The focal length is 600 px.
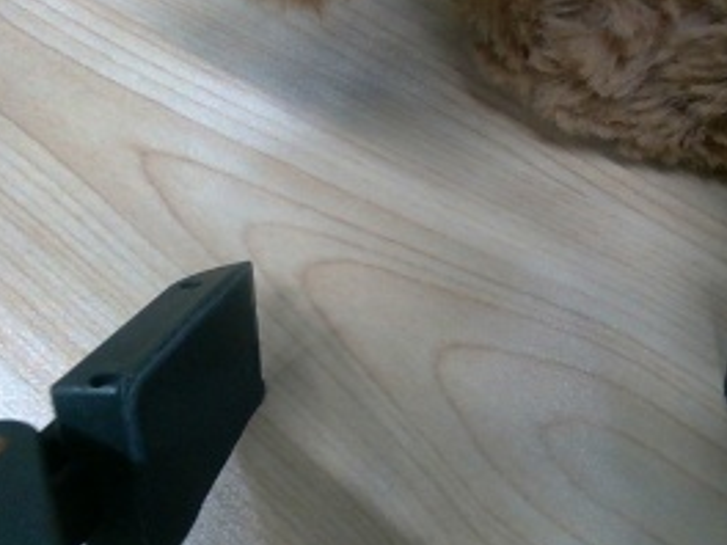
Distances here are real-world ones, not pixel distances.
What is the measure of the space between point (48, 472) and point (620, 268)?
0.307ft

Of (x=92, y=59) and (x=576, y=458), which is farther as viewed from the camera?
(x=92, y=59)

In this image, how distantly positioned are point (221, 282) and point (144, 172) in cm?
5.6

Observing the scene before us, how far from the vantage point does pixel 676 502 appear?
8.9 cm

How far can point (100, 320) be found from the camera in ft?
0.380

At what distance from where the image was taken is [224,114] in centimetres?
13.5

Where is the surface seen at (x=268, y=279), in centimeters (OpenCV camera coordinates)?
(-1.7, 0.1, 11.6)

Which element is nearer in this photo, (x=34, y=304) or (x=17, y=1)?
(x=34, y=304)

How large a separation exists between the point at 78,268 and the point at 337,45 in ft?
0.244

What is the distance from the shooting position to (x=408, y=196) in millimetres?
121

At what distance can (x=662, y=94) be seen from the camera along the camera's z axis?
0.354 ft

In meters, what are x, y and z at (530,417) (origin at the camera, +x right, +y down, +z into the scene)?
(0.028, 0.024, 0.098)

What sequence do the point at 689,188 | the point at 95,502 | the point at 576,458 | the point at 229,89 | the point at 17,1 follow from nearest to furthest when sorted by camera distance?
the point at 95,502 → the point at 576,458 → the point at 689,188 → the point at 229,89 → the point at 17,1

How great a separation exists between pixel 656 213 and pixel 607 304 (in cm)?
2.3

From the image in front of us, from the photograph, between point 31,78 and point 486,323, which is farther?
point 31,78

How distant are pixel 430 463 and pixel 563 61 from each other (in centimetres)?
7.9

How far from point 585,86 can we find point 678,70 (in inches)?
0.67

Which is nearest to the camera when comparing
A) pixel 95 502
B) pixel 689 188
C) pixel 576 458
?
pixel 95 502

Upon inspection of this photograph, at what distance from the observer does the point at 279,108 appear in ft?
0.442

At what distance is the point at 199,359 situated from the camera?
0.076 m

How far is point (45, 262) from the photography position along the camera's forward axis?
0.123 meters

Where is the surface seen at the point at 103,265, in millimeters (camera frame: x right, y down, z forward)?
(-49, -1, 121)

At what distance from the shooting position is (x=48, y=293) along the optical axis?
0.119 meters
